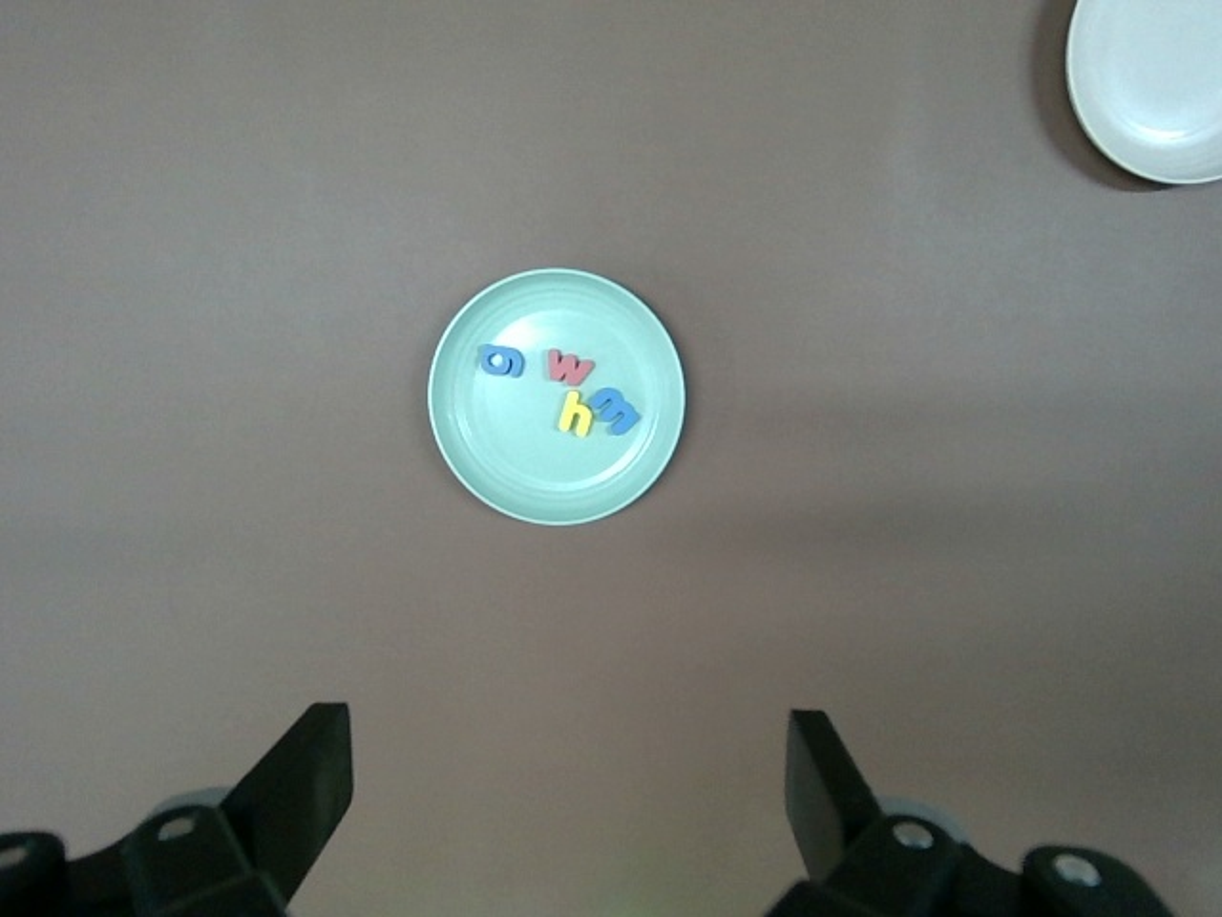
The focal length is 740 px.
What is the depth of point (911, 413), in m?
0.609
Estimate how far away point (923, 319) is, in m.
0.596
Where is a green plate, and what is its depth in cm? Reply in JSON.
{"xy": [510, 381], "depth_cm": 59.4}
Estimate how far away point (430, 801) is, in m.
0.661
